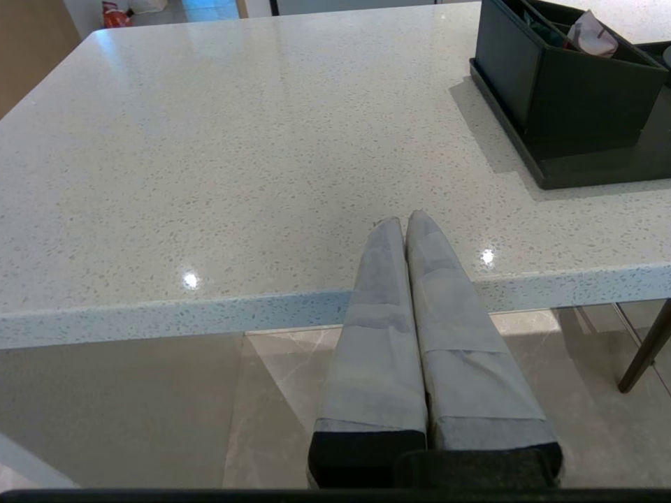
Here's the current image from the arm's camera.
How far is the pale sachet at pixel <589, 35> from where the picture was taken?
The camera is 36.1 centimetres from the pale sachet at pixel <589, 35>.

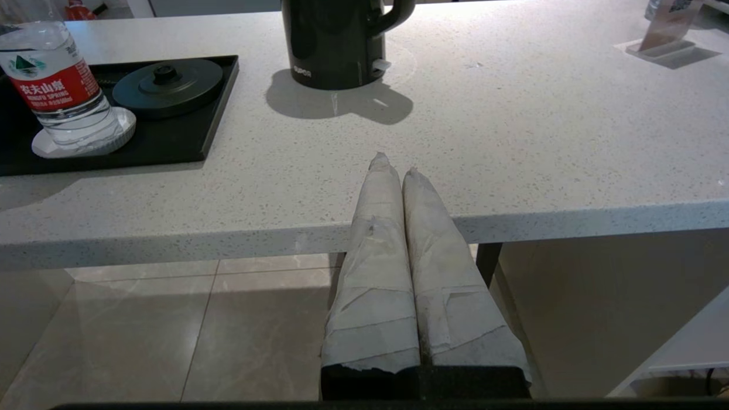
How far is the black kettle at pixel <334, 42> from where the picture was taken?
The camera is 43.1 centimetres from the black kettle at pixel <334, 42>.

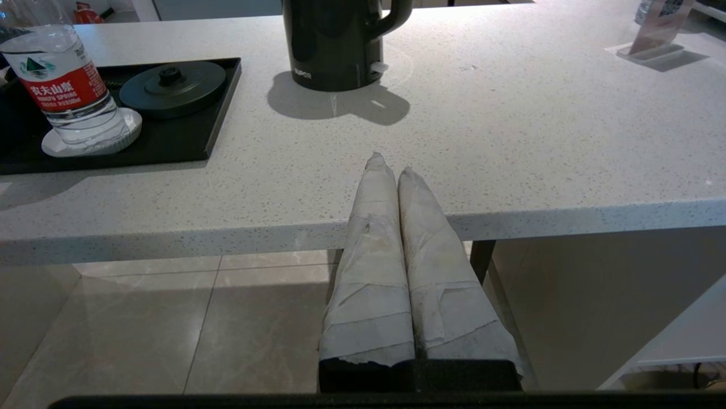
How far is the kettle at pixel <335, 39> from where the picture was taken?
The camera is 42.6 centimetres from the kettle at pixel <335, 39>.

